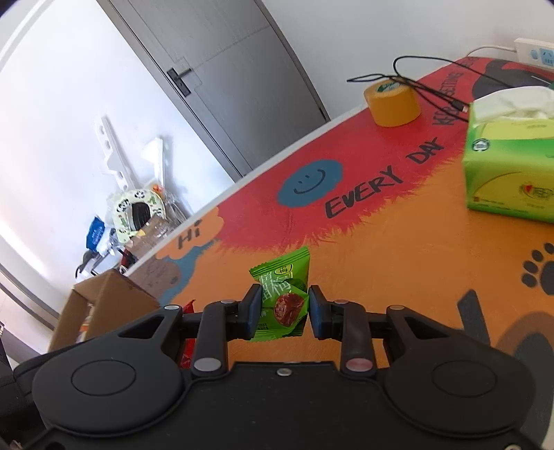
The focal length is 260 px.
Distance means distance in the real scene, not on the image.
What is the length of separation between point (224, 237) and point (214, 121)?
154.6 cm

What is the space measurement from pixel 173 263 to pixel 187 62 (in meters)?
1.58

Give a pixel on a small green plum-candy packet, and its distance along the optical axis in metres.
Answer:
[283, 298], 0.135 metres

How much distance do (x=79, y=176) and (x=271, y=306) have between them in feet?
6.91

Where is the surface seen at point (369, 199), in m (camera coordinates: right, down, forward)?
(0.090, -0.030, 0.264)

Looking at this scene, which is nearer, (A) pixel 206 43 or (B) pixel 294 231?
(B) pixel 294 231

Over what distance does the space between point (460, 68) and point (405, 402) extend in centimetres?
59.2

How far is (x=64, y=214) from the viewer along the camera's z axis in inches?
62.09

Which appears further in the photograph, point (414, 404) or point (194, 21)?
point (194, 21)

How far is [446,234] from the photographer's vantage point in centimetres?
18.8

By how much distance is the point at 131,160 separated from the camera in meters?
1.59

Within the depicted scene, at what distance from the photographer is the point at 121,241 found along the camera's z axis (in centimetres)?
152.0

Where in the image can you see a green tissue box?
(509,166)

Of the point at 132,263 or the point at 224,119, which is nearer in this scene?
the point at 224,119

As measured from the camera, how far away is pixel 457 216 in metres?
0.19

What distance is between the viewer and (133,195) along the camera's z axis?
4.621 ft

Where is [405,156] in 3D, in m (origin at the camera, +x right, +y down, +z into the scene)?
(0.145, -0.086, 0.278)

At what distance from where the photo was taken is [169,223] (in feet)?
5.34

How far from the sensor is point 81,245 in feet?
5.82
